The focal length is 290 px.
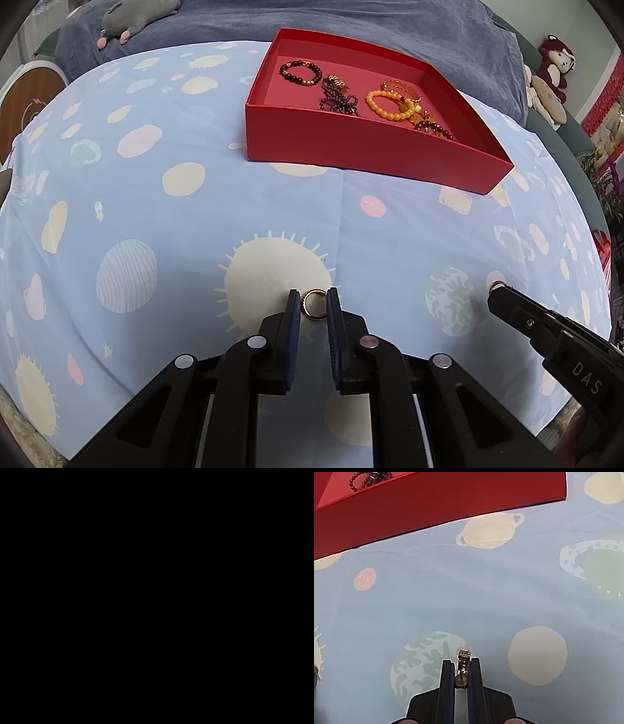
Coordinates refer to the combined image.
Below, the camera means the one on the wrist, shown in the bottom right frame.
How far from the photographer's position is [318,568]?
0.730 ft

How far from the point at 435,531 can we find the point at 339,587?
0.083 m

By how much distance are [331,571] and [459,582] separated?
0.112 meters

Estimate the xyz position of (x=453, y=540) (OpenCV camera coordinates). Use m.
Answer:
(-0.010, -0.038, 0.189)

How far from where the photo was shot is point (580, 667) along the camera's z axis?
0.129 meters

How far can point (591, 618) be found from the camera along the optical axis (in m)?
0.138

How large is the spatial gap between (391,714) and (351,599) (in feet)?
0.290

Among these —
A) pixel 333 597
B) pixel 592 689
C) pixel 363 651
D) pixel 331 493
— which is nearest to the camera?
pixel 592 689

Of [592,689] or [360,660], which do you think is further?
[360,660]

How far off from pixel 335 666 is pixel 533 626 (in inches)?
4.90

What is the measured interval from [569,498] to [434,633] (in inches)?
4.80

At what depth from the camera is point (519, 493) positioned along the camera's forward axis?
17.4cm

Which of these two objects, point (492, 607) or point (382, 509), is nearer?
point (492, 607)

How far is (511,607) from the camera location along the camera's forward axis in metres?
0.154

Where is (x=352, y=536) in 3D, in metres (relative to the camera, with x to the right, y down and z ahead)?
(-0.088, -0.047, 0.205)

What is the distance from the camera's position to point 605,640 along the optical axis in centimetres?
13.1

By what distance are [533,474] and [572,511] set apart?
34mm

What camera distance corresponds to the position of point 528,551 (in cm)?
16.8

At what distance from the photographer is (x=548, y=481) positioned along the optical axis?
16.4cm

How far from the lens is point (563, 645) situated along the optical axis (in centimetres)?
13.7

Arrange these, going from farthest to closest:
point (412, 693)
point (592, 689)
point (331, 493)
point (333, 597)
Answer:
point (331, 493), point (333, 597), point (412, 693), point (592, 689)

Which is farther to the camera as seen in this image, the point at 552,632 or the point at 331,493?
the point at 331,493

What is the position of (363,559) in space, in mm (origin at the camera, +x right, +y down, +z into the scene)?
(-78, -29, 208)
